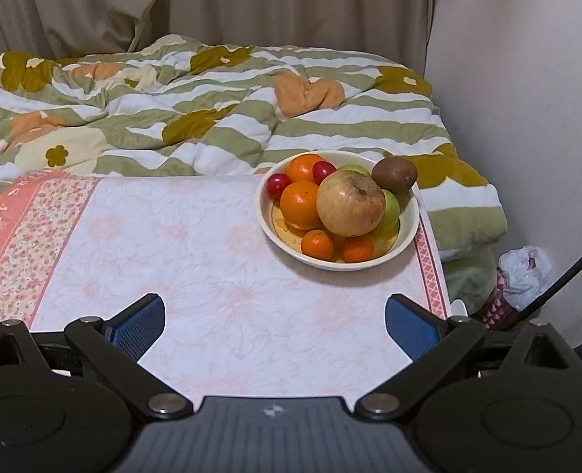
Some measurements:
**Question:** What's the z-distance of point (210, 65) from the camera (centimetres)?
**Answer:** 116.1 centimetres

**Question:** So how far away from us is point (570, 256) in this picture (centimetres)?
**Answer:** 62.3 centimetres

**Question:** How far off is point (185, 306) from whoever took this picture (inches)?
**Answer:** 14.6 inches

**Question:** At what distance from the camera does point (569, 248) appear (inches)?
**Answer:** 24.7 inches

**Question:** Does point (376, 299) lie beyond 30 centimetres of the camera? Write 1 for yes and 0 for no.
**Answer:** 1

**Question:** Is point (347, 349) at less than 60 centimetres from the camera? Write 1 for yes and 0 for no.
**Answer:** 1

